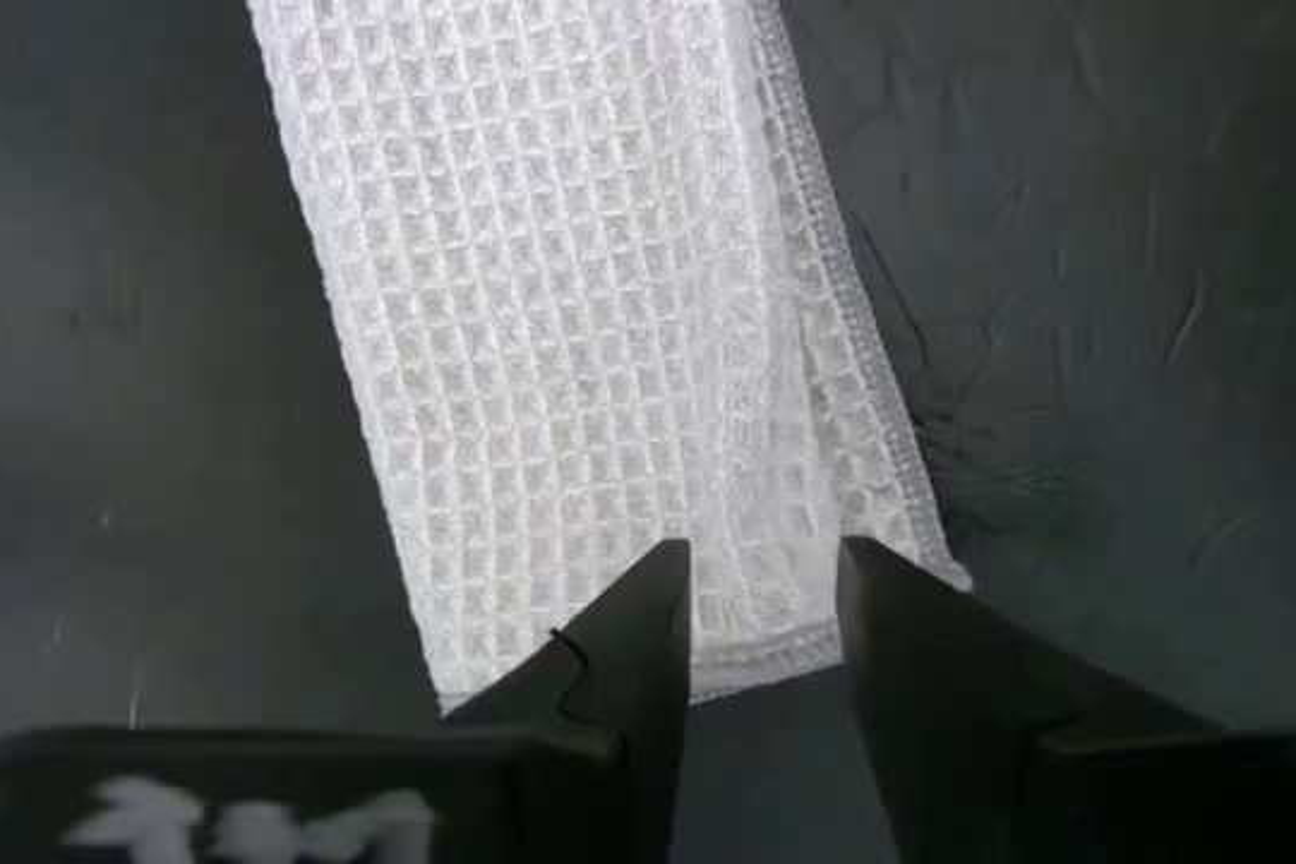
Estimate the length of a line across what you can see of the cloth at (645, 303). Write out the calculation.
True size ≈ 10.4 cm
Edges: (354, 384), (845, 248)
Size in pixels = √((845 - 354)² + (384 - 248)²) = 509 px
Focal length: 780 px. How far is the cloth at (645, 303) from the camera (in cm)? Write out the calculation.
Depth = focal length · true size / size in pixels = 780 · 10.4 / 509 = 15.9 cm
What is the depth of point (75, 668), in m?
0.188
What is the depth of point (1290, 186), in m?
0.144
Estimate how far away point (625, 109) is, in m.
0.157
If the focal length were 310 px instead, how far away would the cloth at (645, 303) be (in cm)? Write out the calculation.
Depth = focal length · true size / size in pixels = 310 · 10.4 / 509 = 6.3 cm
